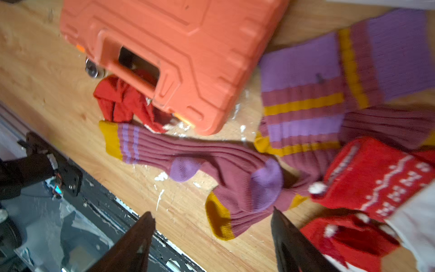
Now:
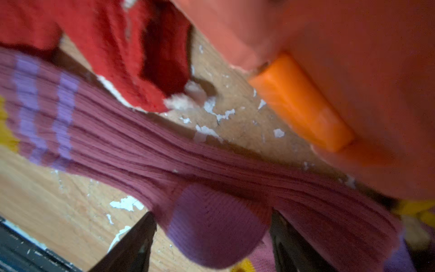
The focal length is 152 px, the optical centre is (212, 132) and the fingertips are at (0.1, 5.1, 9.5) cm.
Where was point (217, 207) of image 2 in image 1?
[186, 164]
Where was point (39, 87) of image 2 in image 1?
[128, 133]
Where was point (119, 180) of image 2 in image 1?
[155, 163]
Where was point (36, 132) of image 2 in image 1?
[127, 149]
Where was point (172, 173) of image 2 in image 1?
[172, 155]
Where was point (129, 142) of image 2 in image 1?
[156, 145]
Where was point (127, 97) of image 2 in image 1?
[153, 129]
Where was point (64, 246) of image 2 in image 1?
[139, 207]
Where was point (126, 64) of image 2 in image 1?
[151, 119]
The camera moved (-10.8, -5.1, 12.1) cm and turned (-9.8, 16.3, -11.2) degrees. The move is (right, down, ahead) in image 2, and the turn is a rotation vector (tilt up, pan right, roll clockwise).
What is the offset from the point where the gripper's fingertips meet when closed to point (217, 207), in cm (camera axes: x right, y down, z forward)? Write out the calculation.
Same point in image 1: (186, 164)
Lens distortion: small
With the camera's turn undone = (186, 164) rotated by (9.8, -16.3, 11.2) degrees = (135, 129)
Shift in x = 135 - 217 = -82 px
Pixels from centre = 135 - 212 = -77 px
Depth = (focal length × move right - pixels from centre × move ahead) / shift = (152 × (-10.8) - (-77) × 12.1) / (-82) = (-1641.6 - (-931.7)) / (-82) = -709.9 / (-82) = 8.7 cm
Right of the camera ≈ 0.3 cm
Down from the camera ≈ 3.9 cm
From the fingertips = (right, down, depth) - fingertips = (0.3, 3.9, 8.7) - (0.1, 5.1, 9.5) = (0.2, -1.2, -0.8) cm
Would closing now pinch that exact spot? maybe
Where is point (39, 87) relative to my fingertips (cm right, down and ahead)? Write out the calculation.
Same point in image 1: (128, 133)
Lens distortion: small
With the camera's turn undone = (128, 133) rotated by (9.8, -16.3, 11.2) degrees = (60, 78)
Shift in x = 60 - 39 = 21 px
Pixels from centre = 60 - 212 = -152 px
Depth = (focal length × move right - pixels from centre × move ahead) / shift = (152 × (-10.8) - (-152) × 12.1) / 21 = (-1641.6 - (-1839.2)) / 21 = 197.6 / 21 = 9.4 cm
Right of the camera ≈ -10.7 cm
Down from the camera ≈ -2.6 cm
From the fingertips = (right, down, depth) - fingertips = (-10.7, -2.6, 9.4) - (0.1, 5.1, 9.5) = (-10.8, -7.7, -0.1) cm
Would closing now pinch that exact spot? no
